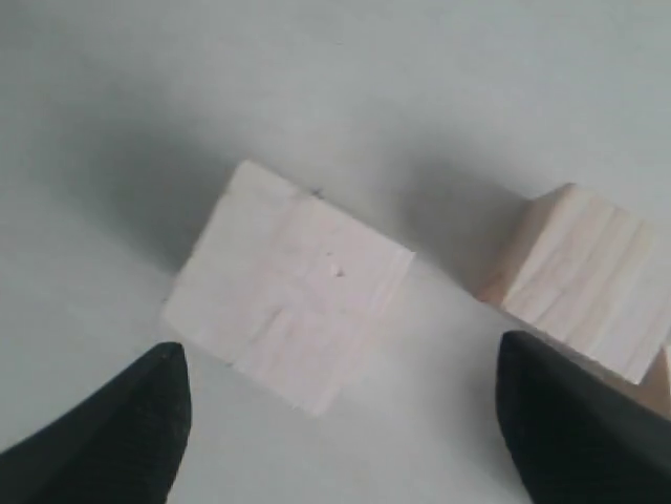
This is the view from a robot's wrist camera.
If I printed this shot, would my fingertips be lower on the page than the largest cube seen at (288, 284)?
Yes.

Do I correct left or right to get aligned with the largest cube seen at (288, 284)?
Left.

